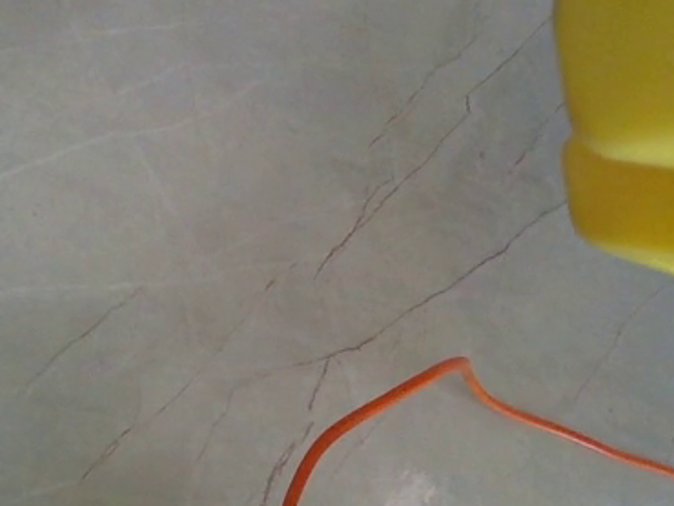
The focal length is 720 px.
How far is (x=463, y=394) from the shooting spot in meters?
0.141

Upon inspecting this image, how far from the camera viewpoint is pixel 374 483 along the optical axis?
130 millimetres

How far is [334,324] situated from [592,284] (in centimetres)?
6.1

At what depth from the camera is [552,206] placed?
15.6 centimetres

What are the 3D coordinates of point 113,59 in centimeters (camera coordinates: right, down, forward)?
(-3.9, -3.3, 12.2)

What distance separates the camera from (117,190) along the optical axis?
119 millimetres

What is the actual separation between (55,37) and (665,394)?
14.4 cm

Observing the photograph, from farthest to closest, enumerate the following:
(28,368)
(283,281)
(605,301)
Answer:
(605,301) → (283,281) → (28,368)

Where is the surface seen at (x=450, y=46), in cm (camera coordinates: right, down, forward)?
(2.3, -4.2, 15.1)

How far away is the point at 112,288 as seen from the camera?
0.116 metres

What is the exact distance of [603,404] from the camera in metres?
0.154

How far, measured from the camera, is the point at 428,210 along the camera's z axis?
0.471 ft

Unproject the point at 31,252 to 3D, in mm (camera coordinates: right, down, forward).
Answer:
(-49, 0, 112)

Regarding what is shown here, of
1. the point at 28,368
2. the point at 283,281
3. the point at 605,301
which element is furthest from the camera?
the point at 605,301

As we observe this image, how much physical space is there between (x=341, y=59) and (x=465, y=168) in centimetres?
3.3

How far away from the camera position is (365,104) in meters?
0.141

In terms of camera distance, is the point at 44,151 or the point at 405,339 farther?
the point at 405,339

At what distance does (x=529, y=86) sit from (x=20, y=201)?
0.348 ft

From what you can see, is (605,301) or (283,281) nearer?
(283,281)

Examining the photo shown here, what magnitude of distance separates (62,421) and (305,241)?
5.2 centimetres

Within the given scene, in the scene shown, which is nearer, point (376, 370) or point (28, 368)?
point (28, 368)

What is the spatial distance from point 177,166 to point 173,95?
0.013m

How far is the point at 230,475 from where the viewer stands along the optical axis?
120mm
